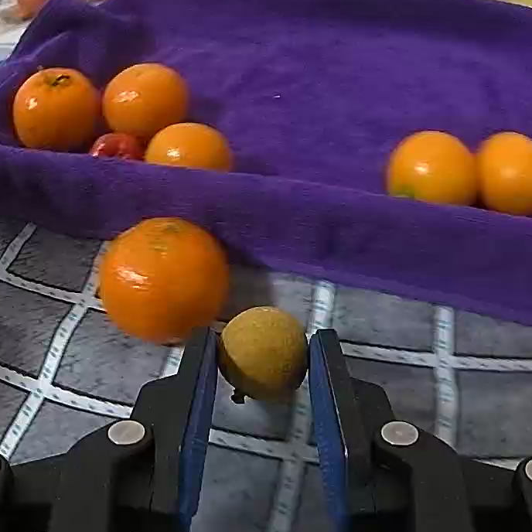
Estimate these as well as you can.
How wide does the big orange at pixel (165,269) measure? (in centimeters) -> 4.0
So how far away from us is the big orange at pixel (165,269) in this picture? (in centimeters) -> 13.7
